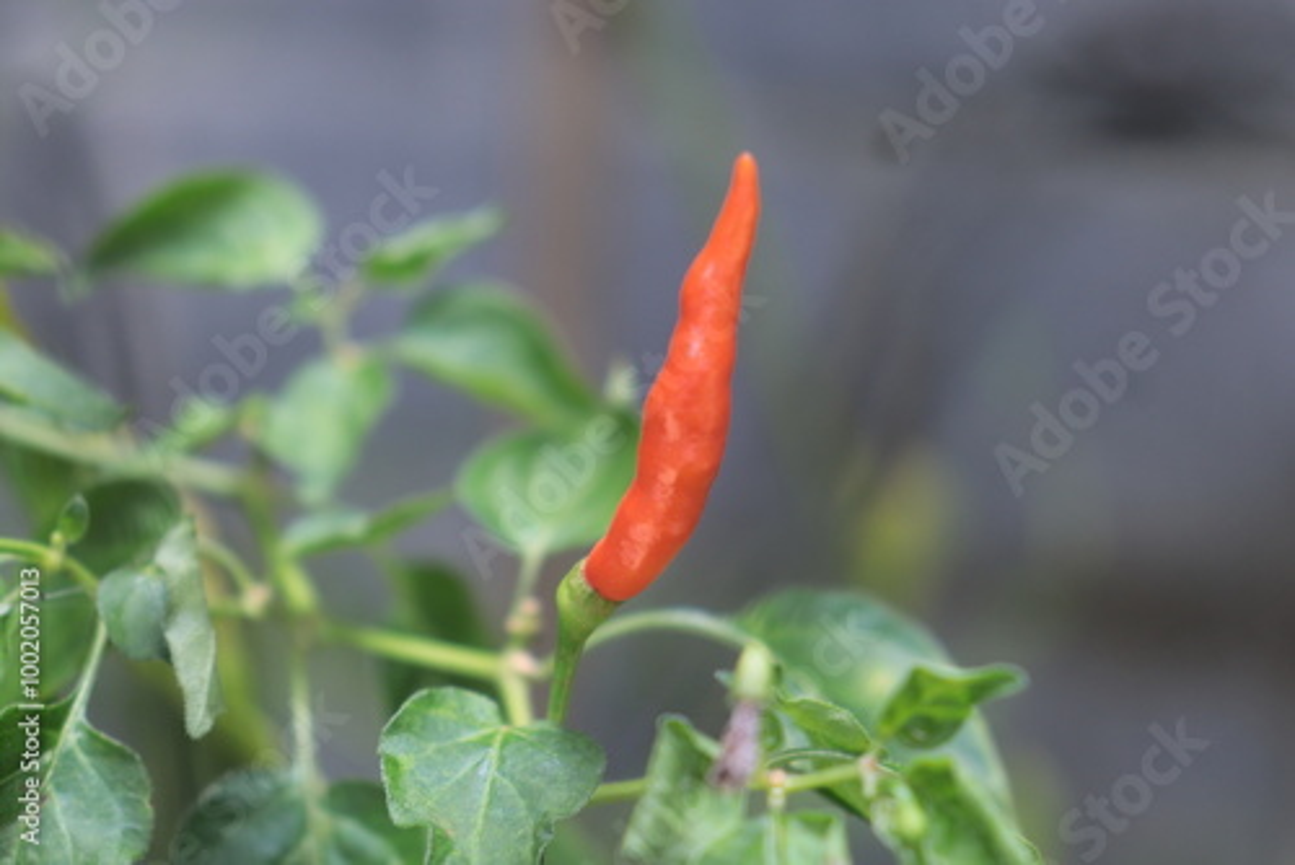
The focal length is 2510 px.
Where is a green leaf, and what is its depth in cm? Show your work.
Pixel: (213, 234)
Edge pixels: (91, 247), (319, 221)
Span in pixels = √((319 - 91)² + (247 - 221)²) = 229 px
True span ≈ 2.8 cm
Depth = focal length × true span / span in pixels = 2510 × 2.8 / 229 = 30.7 cm
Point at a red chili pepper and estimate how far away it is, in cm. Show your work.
Pixel: (685, 407)
Edge pixels: (622, 599), (752, 159)
Span in pixels = √((752 - 622)² + (599 - 159)²) = 459 px
True span ≈ 4.1 cm
Depth = focal length × true span / span in pixels = 2510 × 4.1 / 459 = 22.4 cm
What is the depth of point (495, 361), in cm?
30.9
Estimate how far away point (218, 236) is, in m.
0.31
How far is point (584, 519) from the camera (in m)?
0.28
